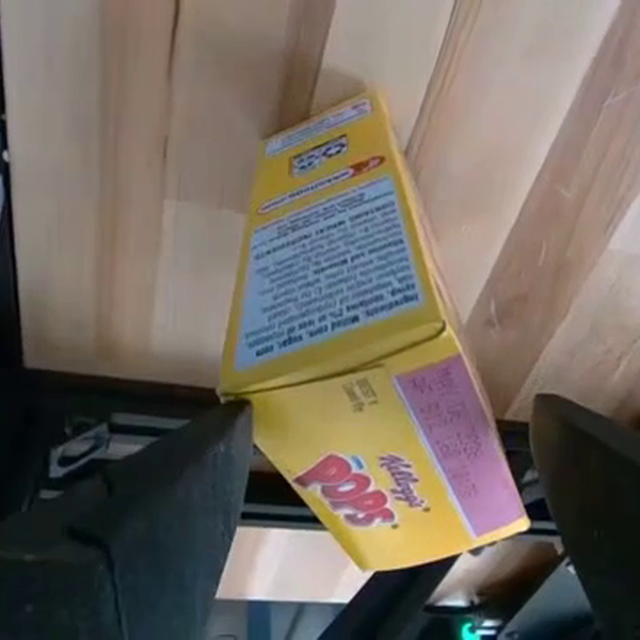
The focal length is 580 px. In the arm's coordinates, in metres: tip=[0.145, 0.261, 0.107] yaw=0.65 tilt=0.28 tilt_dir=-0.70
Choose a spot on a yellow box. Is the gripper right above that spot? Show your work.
Yellow box: pixel (345, 363)
Spot straight below the gripper: (384, 419)
Error right in the image ≈ -0.008 m
Error up in the image ≈ 0.014 m
Image right, in the arm's axes = (cos(yaw), sin(yaw)) = (cos(0.65), sin(0.65)) = (0.796, 0.605)
Image up, in the arm's axes = (-sin(yaw), cos(yaw)) = (-0.605, 0.796)
Move = error right * image right + error up * image up = -0.008 * (0.796, 0.605) + 0.014 * (-0.605, 0.796) = (-0.015, 0.006) m
New position = tip + move = (0.145, 0.261) + (-0.015, 0.006) = (0.130, 0.267) m
Length of the move = sqrt((-0.015)^2 + 0.006^2) = 0.016 m
Lined up (within 0.02 m)? 0.016 < 0.02, so yes
